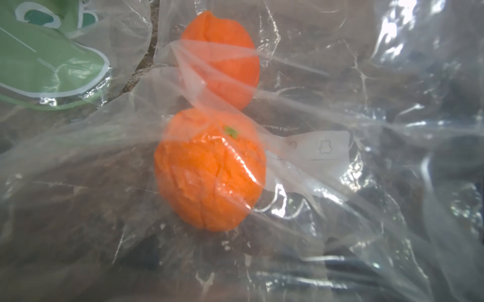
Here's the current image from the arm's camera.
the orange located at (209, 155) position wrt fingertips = Left 0.018 m, up 0.042 m and forward 0.023 m.
